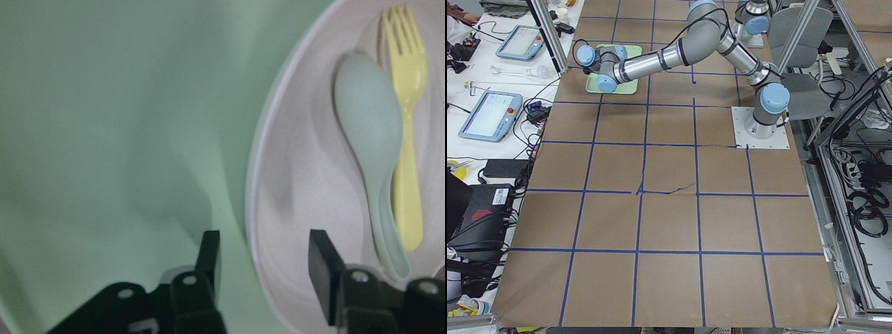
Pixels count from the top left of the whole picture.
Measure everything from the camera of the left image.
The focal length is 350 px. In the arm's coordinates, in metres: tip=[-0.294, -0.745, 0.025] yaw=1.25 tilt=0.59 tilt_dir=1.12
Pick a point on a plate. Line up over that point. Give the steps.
Plate: pixel (295, 184)
Where the gripper would land: (243, 234)
Offset right in the picture ≈ 0.032 m
Offset up in the picture ≈ 0.021 m
Picture right, in the arm's axes = (cos(yaw), sin(yaw)) = (cos(1.25), sin(1.25)) = (0.315, 0.949)
Picture up, in the arm's axes = (-sin(yaw), cos(yaw)) = (-0.949, 0.315)
Move = offset right × picture right + offset up × picture up = 0.032 × (0.315, 0.949) + 0.021 × (-0.949, 0.315) = (-0.010, 0.037) m
New position = tip + move = (-0.294, -0.745) + (-0.010, 0.037) = (-0.304, -0.708) m
Distance to move = √((-0.010)² + 0.037²) = 0.038 m
Lined up already (within 0.02 m)? 0.038 ≥ 0.02, so no
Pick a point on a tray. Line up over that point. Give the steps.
Tray: pixel (110, 138)
Where the gripper would land: (243, 234)
Offset right in the picture ≈ -0.059 m
Offset up in the picture ≈ 0.056 m
Picture right, in the arm's axes = (cos(yaw), sin(yaw)) = (cos(1.25), sin(1.25)) = (0.315, 0.949)
Picture up, in the arm's axes = (-sin(yaw), cos(yaw)) = (-0.949, 0.315)
Move = offset right × picture right + offset up × picture up = -0.059 × (0.315, 0.949) + 0.056 × (-0.949, 0.315) = (-0.072, -0.038) m
New position = tip + move = (-0.294, -0.745) + (-0.072, -0.038) = (-0.366, -0.783) m
Distance to move = √((-0.072)² + (-0.038)²) = 0.081 m
Lined up already (within 0.02 m)? 0.081 ≥ 0.02, so no
